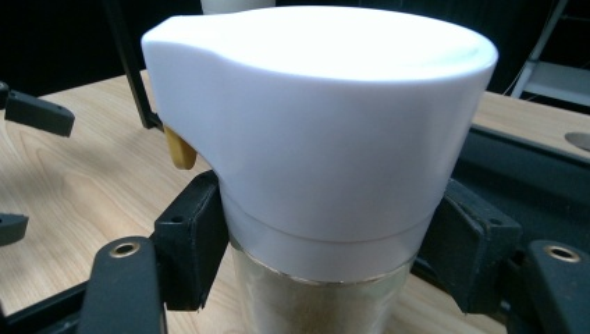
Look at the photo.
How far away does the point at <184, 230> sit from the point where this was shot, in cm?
6.5 cm.
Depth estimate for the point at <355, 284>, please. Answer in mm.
63 mm.
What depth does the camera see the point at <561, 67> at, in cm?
135.2 cm.
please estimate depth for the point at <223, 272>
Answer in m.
0.180 m.
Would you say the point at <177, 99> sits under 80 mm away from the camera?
Yes.
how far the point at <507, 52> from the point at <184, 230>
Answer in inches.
78.9 in.
